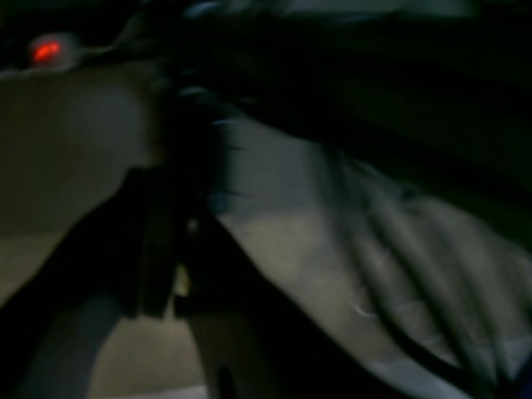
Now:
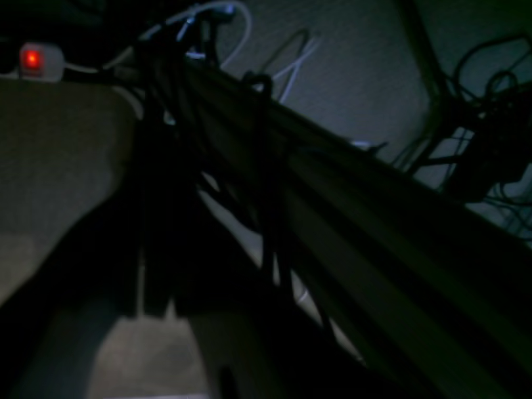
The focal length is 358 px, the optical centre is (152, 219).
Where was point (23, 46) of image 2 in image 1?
[34, 40]
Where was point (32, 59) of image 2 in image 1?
[50, 49]
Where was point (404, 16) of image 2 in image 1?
out of view
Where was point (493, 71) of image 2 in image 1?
out of view
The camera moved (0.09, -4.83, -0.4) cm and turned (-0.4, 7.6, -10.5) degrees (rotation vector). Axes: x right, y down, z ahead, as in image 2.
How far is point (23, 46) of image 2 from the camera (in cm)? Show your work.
Match in image 1: (34, 40)
Lens distortion: small
With the camera's turn undone = (34, 40) rotated by (0.4, -7.6, 10.5) degrees = (16, 4)
Parallax in y = 4 - 46 = -42 px
Pixels from centre = 4 - 219 = -215 px
Depth = (focal length * move down - pixels from centre * move ahead) / parallax = (358 * (-4.83) - (-215) * (-0.4)) / (-42) = (-1729.14 - 86) / (-42) = -1815.14 / (-42) = 43.2 cm
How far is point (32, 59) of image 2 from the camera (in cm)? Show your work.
Match in image 1: (50, 49)
Lens distortion: small
With the camera's turn undone = (50, 49) rotated by (0.4, -7.6, 10.5) degrees = (31, 18)
Parallax in y = 18 - 59 = -41 px
Pixels from centre = 18 - 219 = -201 px
Depth = (focal length * move down - pixels from centre * move ahead) / parallax = (358 * (-4.83) - (-201) * (-0.4)) / (-41) = (-1729.14 - 80.4) / (-41) = -1809.54 / (-41) = 44.1 cm
